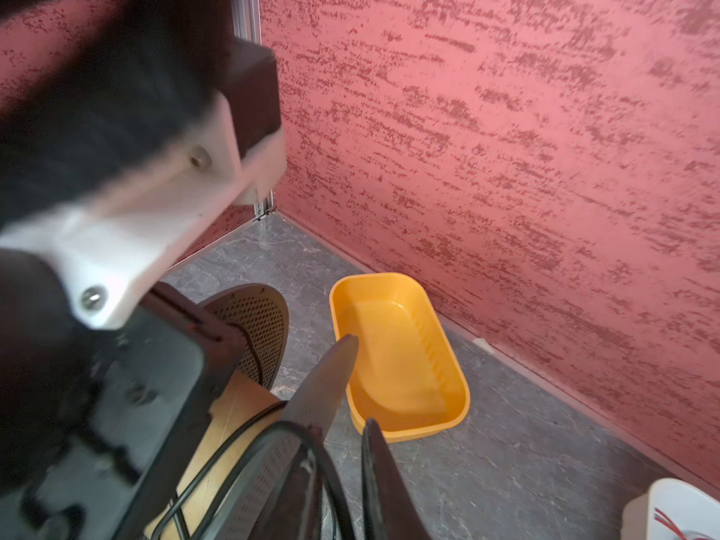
Q1. Which is nearer in depth, pixel [178, 357] or pixel [394, 297]?
A1. Pixel [178, 357].

Q2. Pixel [480, 289] further away than pixel [360, 239]?
A2. No.

Q3. Can you tell if pixel [465, 133] is closer to the camera than pixel [264, 34]?
A3. Yes.

Q4. Say the depth of pixel [269, 264].
A4. 612 mm.

